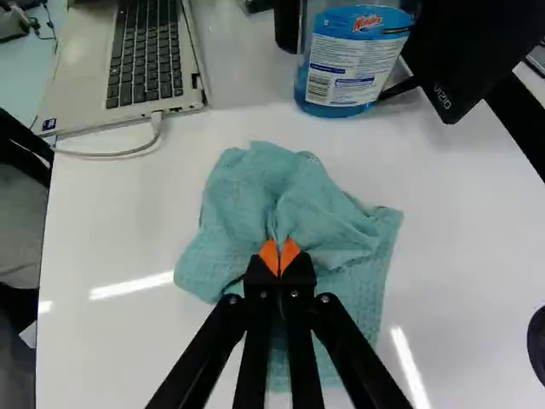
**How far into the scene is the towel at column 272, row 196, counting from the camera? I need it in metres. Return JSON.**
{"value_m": 0.19}

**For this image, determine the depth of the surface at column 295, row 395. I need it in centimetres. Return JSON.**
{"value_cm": 8}

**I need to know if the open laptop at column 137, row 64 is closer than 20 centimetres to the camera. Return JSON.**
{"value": false}

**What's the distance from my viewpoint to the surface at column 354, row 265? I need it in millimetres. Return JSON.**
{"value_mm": 186}

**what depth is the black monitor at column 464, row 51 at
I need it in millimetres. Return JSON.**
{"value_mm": 185}

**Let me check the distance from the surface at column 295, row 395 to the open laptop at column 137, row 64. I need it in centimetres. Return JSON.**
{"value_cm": 41}

